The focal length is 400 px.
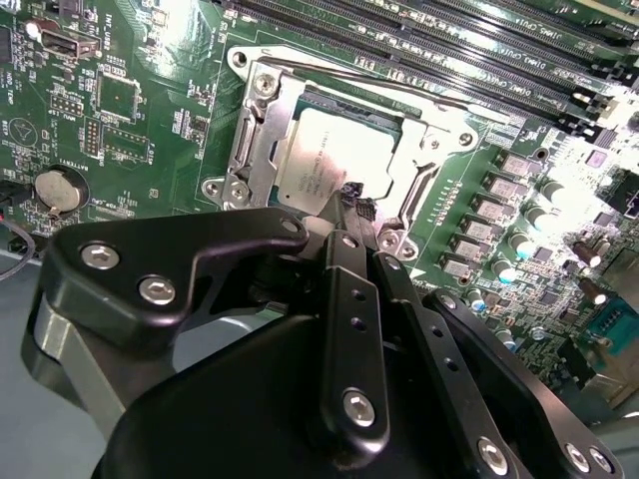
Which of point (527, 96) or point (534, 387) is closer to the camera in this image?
point (534, 387)

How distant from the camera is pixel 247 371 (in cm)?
6.9

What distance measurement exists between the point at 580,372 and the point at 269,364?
185 millimetres

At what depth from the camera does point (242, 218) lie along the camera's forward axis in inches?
4.09

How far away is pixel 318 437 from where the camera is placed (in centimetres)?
6.1

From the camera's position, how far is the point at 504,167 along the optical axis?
15.6cm

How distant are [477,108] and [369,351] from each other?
0.384 feet

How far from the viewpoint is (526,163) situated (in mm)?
155

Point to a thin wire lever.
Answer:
[398,86]

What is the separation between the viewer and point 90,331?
6.8cm

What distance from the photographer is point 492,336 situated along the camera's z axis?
0.110 metres

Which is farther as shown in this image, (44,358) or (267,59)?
(267,59)

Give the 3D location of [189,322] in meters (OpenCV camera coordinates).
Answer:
(-0.030, 0.020, 0.092)

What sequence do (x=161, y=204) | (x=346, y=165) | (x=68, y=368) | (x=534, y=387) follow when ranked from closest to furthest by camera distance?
1. (x=68, y=368)
2. (x=534, y=387)
3. (x=346, y=165)
4. (x=161, y=204)

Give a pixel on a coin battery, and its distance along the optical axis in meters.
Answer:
(58, 189), 0.174 meters

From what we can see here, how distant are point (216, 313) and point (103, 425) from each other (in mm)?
40

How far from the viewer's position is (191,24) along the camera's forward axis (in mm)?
145

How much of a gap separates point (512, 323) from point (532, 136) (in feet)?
0.316

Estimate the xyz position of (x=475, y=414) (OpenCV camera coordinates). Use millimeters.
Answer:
(29, 33, 73)
